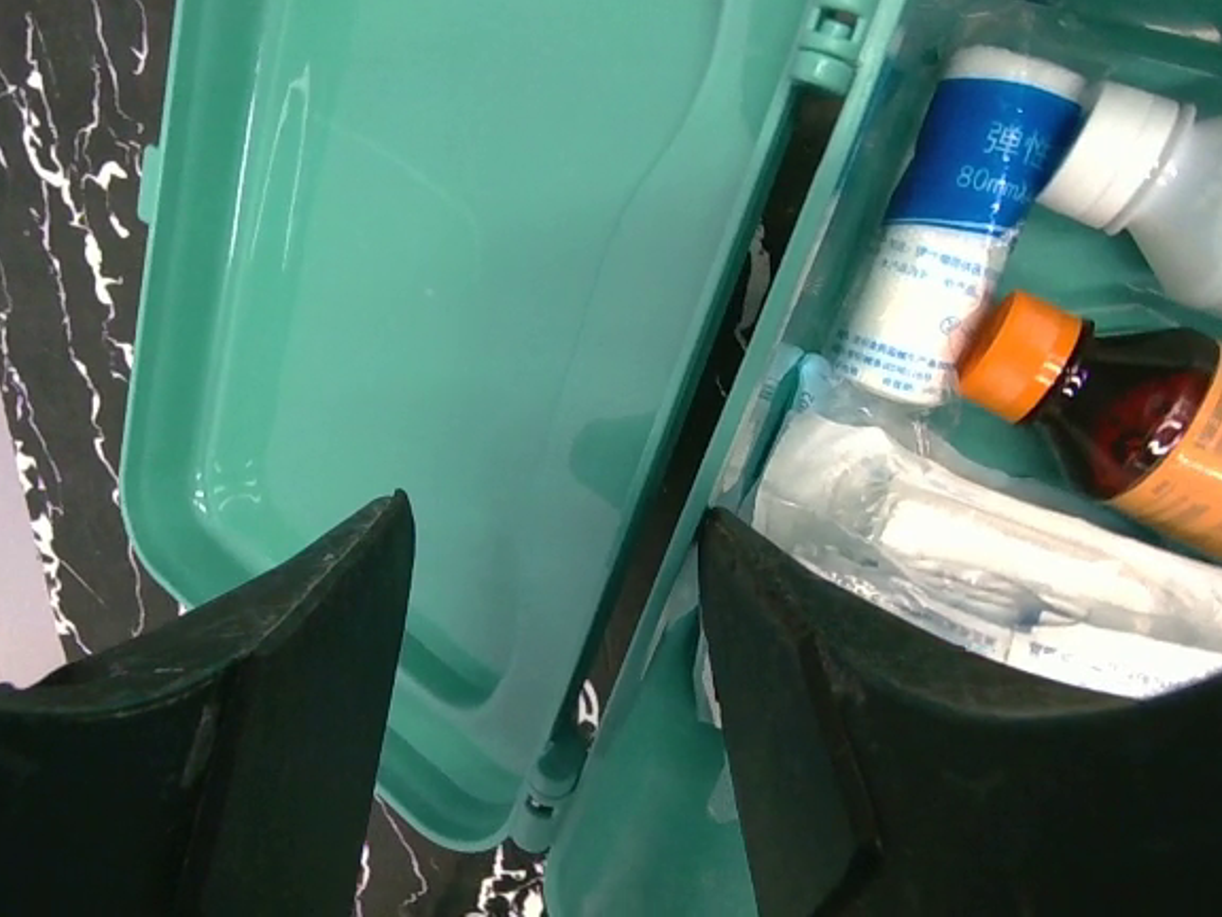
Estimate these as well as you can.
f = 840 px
The orange cap has a width of 0.02 m.
The camera is separated from the white bottle at (1155, 172) by 0.17 m.
